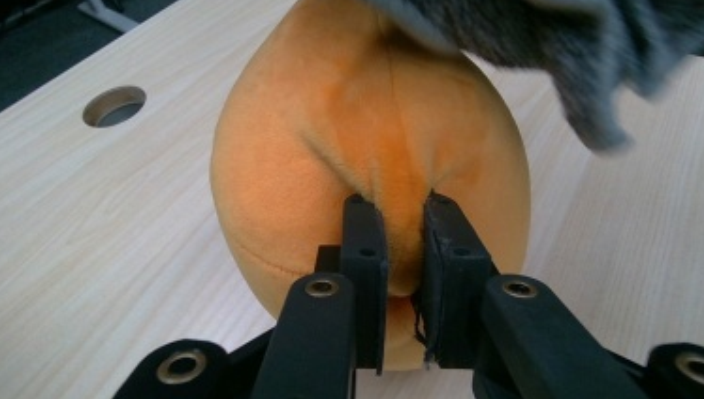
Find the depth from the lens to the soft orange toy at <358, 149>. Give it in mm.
94 mm

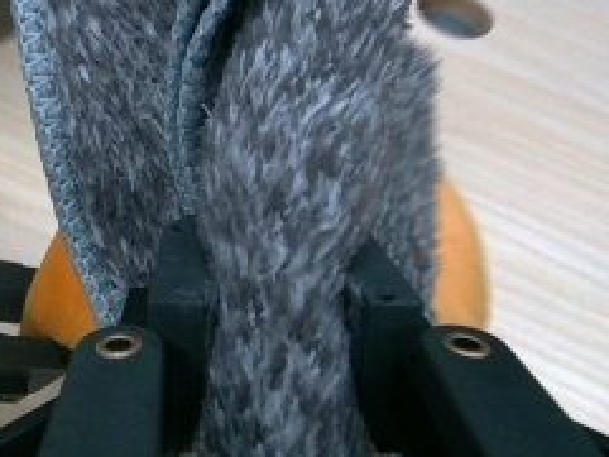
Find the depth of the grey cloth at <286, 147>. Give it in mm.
79 mm

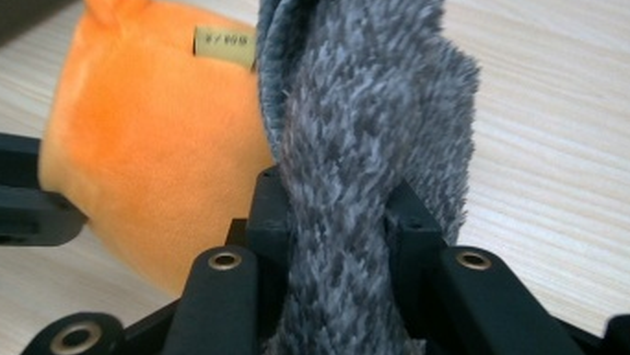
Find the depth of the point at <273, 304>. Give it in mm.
78 mm

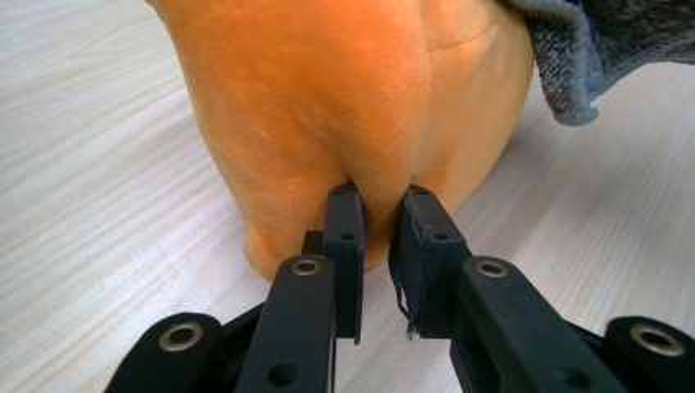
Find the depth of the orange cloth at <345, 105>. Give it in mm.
93 mm

